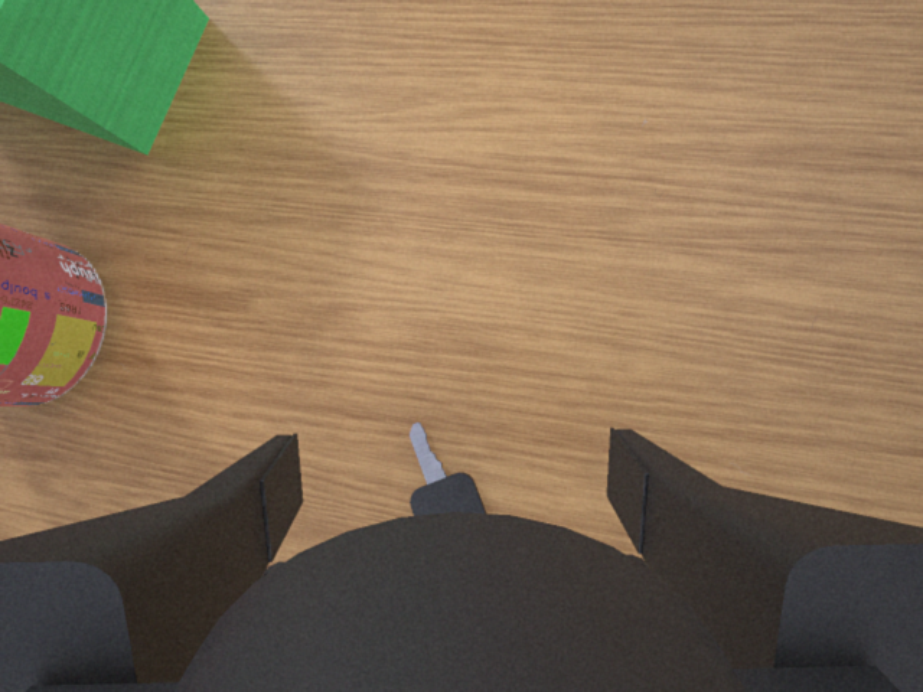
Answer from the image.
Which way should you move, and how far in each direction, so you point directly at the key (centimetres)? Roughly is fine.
Translate 0cm left and 3cm down.
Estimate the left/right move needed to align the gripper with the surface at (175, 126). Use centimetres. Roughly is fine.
11cm left, roughly.
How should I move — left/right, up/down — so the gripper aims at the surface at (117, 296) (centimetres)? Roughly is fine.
Shift it 13cm left and 3cm up.
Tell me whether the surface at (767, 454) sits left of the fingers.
No.
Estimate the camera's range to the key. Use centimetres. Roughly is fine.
Roughly 18cm from the viewpoint.
